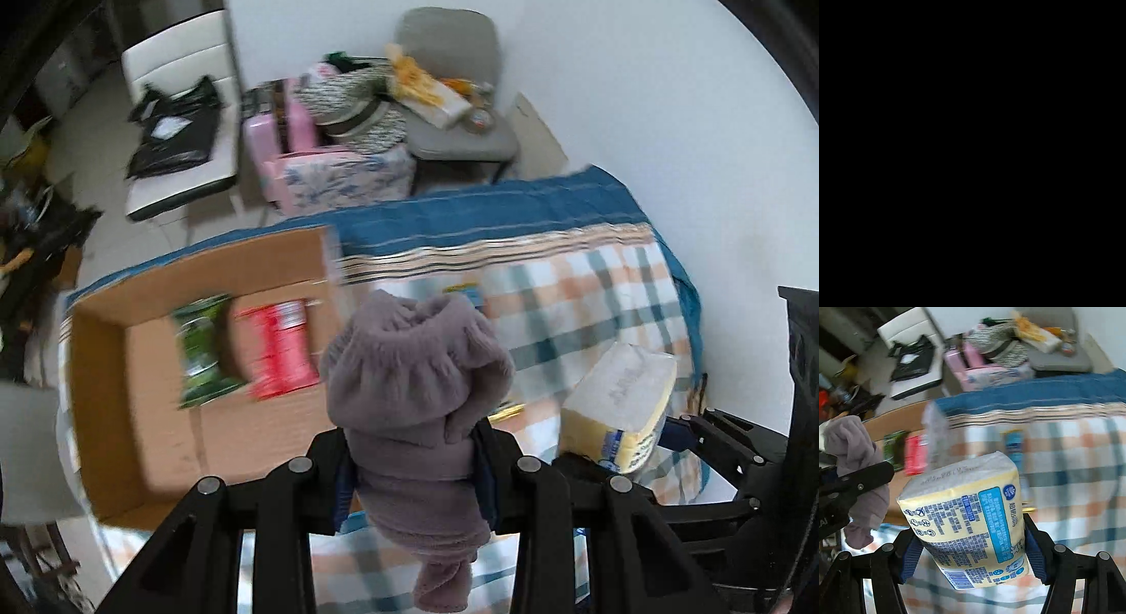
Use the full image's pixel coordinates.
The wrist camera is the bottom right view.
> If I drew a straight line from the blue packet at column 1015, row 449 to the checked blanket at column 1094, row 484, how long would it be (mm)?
Around 181mm, point to point.
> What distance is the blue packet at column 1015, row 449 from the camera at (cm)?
About 32.7cm from the camera.
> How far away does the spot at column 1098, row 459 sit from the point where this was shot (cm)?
Estimated at 26.3cm.
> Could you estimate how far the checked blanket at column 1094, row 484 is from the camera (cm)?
Close to 25.8cm.
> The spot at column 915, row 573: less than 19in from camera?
yes
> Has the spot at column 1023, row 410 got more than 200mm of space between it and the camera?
yes
